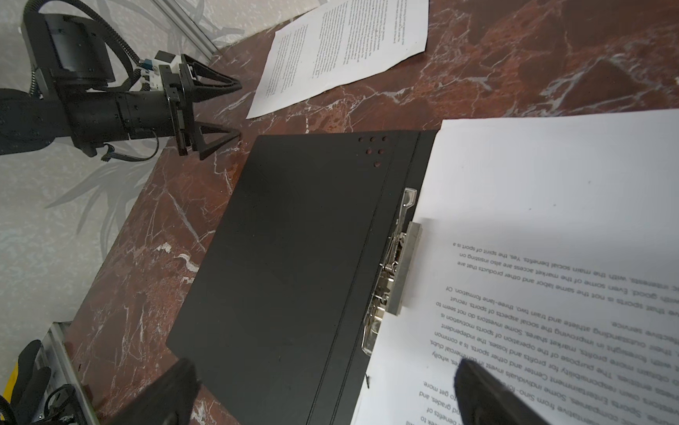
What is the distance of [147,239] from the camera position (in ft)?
1.528

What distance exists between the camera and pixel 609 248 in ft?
0.563

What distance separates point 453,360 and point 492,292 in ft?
0.167

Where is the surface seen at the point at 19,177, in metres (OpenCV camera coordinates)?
(-0.623, -0.065, 0.472)

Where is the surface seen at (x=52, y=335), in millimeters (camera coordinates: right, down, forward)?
(-601, 240, 502)

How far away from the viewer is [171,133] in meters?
0.358

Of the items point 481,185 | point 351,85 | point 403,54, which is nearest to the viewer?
point 481,185

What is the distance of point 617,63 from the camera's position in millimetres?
217

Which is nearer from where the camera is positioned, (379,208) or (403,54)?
(379,208)

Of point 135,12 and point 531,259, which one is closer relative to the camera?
point 531,259

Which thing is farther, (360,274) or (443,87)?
(443,87)

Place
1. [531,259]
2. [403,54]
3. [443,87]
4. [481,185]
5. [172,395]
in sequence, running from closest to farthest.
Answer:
1. [172,395]
2. [531,259]
3. [481,185]
4. [443,87]
5. [403,54]

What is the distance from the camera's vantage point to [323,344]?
23.1 centimetres

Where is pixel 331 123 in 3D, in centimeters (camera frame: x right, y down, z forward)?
(-1.2, -10.7, 34.5)

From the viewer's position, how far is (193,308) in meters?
0.329

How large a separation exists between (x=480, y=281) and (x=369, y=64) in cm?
28.3

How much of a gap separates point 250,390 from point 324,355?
8.8 centimetres

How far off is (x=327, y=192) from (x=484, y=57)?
0.200 m

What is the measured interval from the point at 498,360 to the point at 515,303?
37mm

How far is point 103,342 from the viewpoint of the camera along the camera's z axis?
15.93 inches

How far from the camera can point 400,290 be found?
0.196 m

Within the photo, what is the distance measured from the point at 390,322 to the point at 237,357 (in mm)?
170

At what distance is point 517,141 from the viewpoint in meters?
0.223
